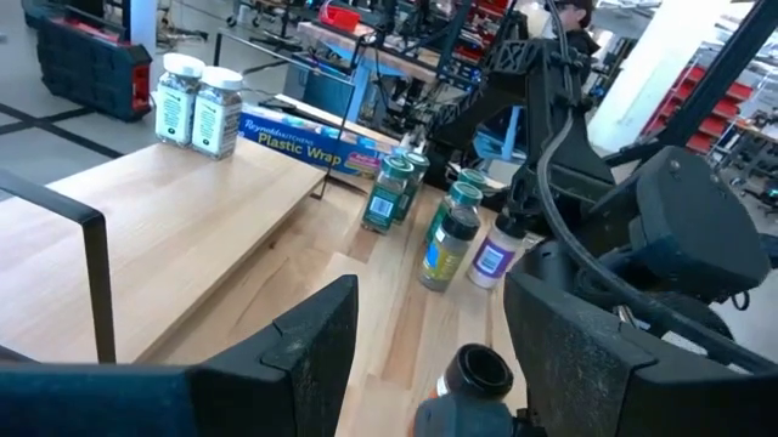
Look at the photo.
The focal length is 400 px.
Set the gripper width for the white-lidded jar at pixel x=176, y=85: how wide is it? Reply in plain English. Probably around 4.7 cm.
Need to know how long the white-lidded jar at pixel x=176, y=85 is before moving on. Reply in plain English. It comes to about 11.0 cm.
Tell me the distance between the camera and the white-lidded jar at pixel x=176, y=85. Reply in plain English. About 46.5 cm.
